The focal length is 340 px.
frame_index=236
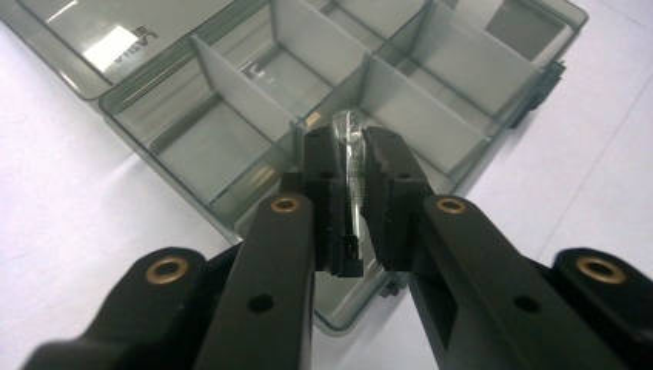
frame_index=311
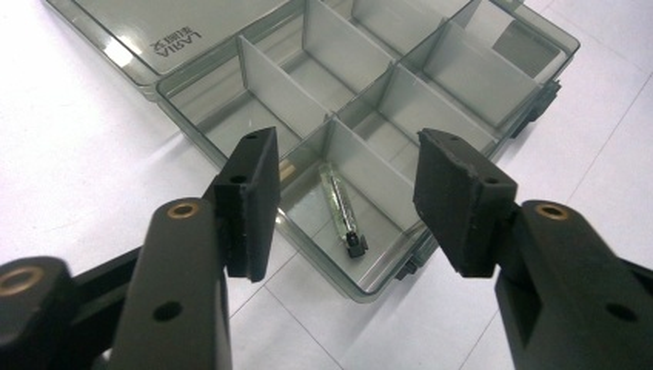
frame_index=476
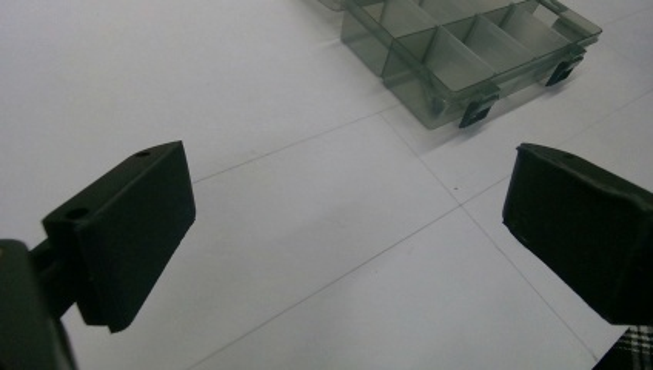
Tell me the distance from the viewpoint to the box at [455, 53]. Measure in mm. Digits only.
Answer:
261
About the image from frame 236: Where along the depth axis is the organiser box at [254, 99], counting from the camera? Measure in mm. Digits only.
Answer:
148
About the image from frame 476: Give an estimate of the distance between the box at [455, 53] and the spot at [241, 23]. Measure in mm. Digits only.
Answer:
186
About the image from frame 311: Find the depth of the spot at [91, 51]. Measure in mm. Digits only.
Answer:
201
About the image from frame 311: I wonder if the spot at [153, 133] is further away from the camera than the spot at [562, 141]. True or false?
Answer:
False
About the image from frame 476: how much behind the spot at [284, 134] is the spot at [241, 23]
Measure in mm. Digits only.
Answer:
63
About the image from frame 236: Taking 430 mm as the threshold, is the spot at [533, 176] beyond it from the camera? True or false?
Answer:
False
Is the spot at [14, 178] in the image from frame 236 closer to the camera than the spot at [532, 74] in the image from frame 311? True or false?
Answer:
True
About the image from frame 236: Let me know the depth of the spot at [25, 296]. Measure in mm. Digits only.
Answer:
144
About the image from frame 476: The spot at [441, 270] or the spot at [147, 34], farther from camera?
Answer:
spot at [147, 34]
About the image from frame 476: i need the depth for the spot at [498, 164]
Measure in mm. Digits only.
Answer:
248
